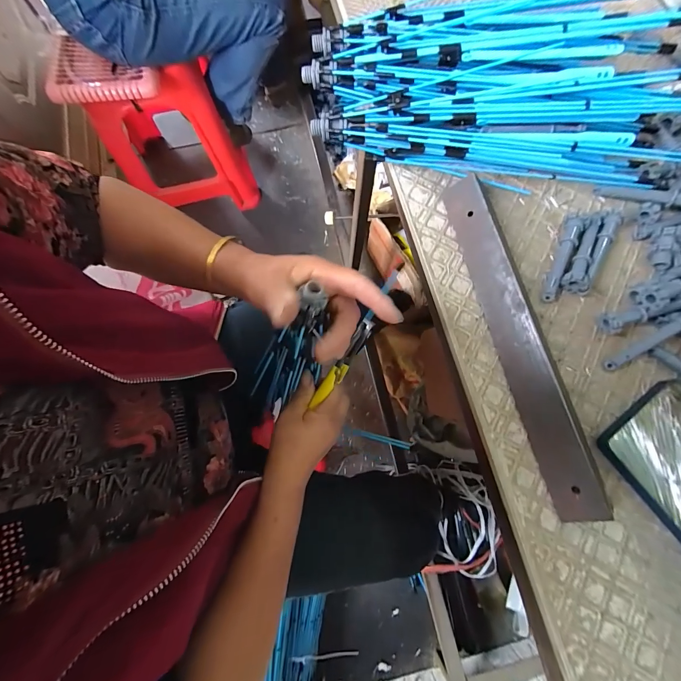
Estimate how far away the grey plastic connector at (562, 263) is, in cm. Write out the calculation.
Edges: (577, 215), (547, 302)
True size ~ 8.9 cm
Apparent size = sqrt((577 - 547)**2 + (302 - 215)**2) = 92 px
Focal length ~ 320 px
Distance from the camera = focal length * true size / apparent size = 320 * 8.9 / 92 = 31.0 cm
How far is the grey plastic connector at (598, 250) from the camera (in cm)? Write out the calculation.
Edges: (617, 212), (577, 293)
True size ~ 8.8 cm
Apparent size = sqrt((617 - 577)**2 + (293 - 212)**2) = 90 px
Distance from the camera = focal length * true size / apparent size = 320 * 8.8 / 90 = 31.3 cm
